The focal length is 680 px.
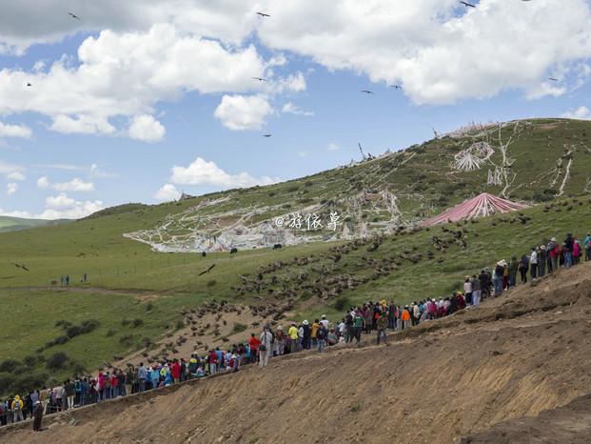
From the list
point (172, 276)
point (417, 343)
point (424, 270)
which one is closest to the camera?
point (417, 343)

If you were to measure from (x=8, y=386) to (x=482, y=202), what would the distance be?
149 ft

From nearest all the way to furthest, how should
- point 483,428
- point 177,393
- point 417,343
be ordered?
point 483,428 < point 417,343 < point 177,393

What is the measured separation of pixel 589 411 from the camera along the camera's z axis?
45.2ft

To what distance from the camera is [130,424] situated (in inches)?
1126

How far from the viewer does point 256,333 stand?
43561mm

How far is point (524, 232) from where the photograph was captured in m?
50.2

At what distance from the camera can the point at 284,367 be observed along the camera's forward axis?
89.8 feet

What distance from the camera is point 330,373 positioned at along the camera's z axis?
2465 centimetres

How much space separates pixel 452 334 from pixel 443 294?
1676 cm

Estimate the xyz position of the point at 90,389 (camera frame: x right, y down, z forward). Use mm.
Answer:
(-9673, 7901, 32584)

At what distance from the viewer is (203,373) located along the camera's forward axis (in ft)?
105

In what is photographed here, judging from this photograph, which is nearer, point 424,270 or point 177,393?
point 177,393

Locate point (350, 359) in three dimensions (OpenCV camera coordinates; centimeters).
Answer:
(203, 506, 2513)

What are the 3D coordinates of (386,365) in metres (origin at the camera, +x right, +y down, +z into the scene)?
(3.10, 4.87, 23.19)

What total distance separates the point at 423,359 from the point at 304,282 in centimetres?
3213

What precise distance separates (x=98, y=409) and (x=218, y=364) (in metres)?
5.70

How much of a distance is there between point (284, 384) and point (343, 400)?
13.7 ft

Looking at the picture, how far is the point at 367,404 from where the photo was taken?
68.6 ft

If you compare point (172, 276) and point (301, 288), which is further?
point (172, 276)

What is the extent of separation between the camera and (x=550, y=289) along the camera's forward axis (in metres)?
26.5

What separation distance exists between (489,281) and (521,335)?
9866 millimetres

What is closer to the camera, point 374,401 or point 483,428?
point 483,428
